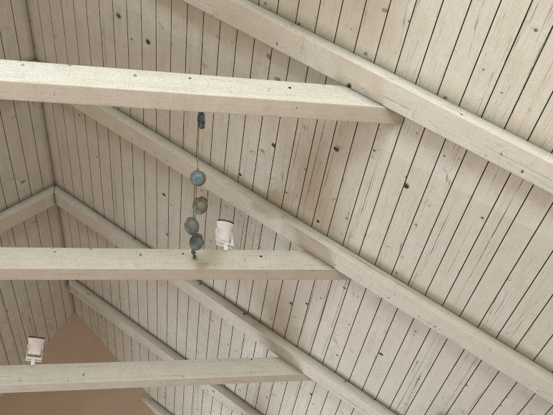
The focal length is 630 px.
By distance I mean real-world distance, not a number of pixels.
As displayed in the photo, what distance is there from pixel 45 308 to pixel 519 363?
2.46 m

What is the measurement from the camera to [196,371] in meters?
2.35

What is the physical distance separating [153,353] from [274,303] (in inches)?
43.5

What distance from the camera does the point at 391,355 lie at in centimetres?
211

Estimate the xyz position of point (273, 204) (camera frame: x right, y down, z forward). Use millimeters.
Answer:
(-9, -9, 2111)

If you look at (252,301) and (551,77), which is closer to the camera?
(551,77)

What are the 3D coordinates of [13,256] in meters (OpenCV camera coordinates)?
(-0.77, 0.15, 1.88)

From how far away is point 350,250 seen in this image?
6.55ft

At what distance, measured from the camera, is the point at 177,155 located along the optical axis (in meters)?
2.24

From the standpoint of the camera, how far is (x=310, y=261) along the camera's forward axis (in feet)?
6.68

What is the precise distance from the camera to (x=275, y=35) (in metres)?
1.74

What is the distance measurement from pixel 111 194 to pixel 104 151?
21cm

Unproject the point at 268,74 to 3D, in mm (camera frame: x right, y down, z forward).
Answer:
(-20, -374, 1880)

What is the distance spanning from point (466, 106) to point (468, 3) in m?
0.23

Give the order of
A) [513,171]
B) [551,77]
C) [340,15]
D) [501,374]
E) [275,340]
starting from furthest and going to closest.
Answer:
[275,340] > [501,374] > [340,15] > [513,171] > [551,77]

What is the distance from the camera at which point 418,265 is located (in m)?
1.85

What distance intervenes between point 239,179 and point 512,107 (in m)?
0.97

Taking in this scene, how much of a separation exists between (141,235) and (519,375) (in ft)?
5.37

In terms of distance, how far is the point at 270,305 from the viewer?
2.40 m

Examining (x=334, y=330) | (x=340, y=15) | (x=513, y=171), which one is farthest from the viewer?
(x=334, y=330)

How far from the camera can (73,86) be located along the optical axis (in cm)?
150

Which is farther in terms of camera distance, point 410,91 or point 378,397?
point 378,397

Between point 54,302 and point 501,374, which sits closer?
point 501,374
